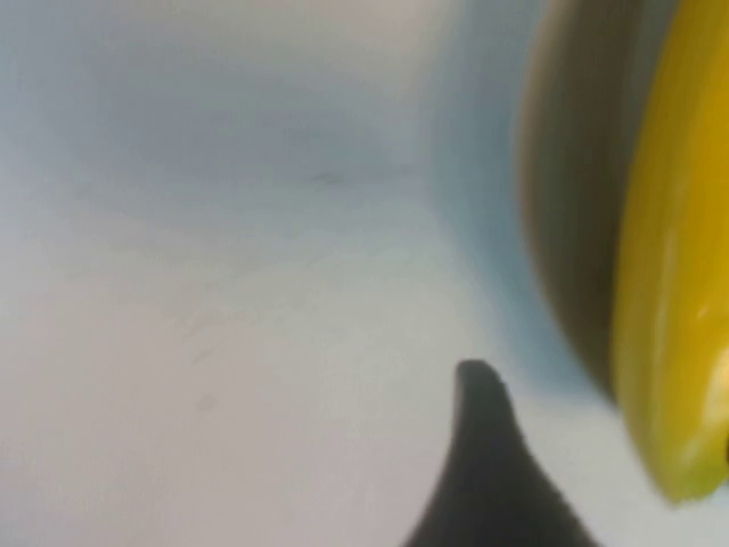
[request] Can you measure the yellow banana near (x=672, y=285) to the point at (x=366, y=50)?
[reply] I'd say 0.104 metres.
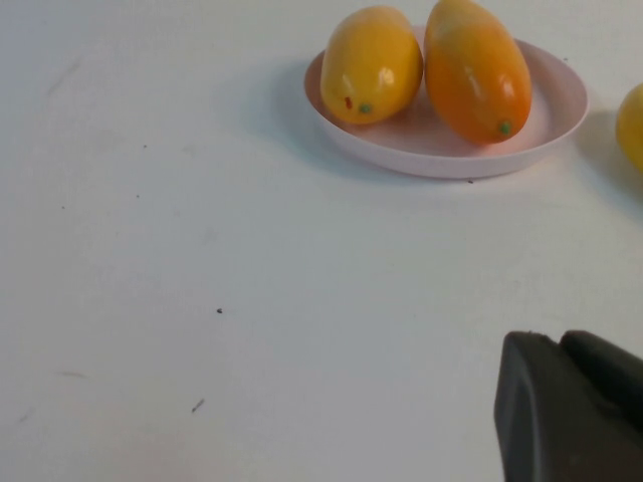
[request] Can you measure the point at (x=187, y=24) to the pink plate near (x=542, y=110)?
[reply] I'd say 0.307 metres.
